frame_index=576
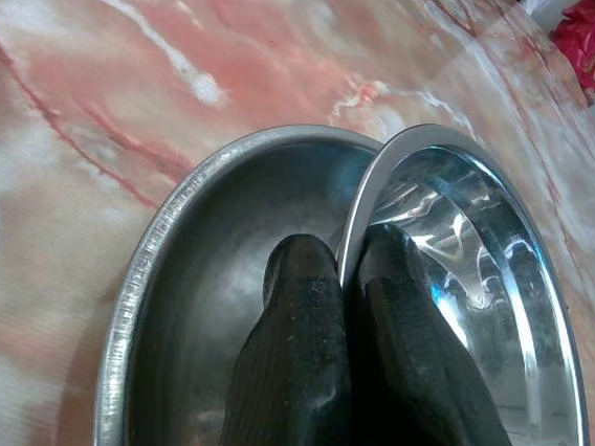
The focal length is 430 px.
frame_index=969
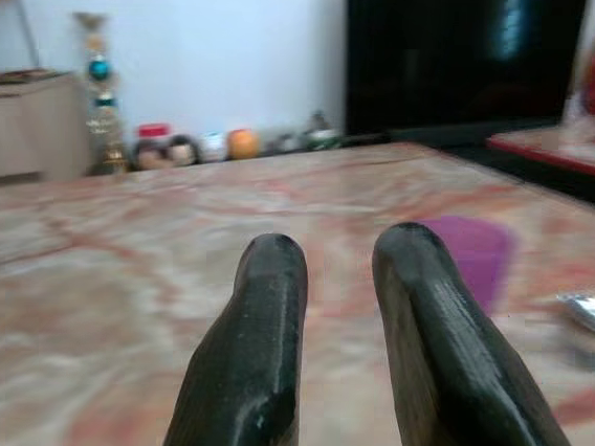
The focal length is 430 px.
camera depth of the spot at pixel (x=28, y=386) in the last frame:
31 centimeters
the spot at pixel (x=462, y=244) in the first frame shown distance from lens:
18 centimeters
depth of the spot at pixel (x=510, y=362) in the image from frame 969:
6 centimeters
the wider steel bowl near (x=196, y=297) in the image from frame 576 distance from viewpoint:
13 centimeters
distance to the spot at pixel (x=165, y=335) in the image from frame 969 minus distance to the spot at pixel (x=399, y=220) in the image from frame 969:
-20 centimeters
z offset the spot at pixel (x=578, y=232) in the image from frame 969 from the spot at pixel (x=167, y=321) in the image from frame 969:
12 centimeters
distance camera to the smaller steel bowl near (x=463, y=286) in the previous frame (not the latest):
19 centimeters
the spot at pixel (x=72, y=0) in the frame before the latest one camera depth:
17 centimeters
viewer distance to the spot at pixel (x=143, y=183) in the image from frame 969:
80 centimeters
